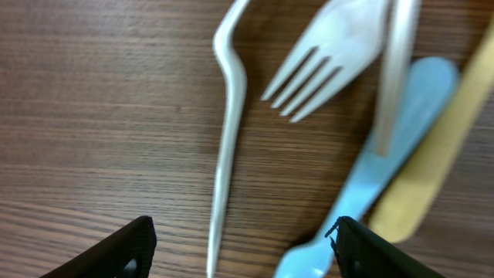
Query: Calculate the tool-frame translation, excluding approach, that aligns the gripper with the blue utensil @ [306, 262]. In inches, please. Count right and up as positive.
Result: (1.3, -1.9)
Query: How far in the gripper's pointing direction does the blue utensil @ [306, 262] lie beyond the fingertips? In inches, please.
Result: 0.8
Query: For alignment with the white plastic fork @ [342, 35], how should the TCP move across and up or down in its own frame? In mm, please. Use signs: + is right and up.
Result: (37, 66)
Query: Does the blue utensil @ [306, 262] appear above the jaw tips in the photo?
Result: no
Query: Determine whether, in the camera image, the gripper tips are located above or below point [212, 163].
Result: below
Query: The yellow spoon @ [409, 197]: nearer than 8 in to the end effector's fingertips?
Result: yes
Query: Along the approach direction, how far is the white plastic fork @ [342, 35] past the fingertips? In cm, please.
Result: 3.2
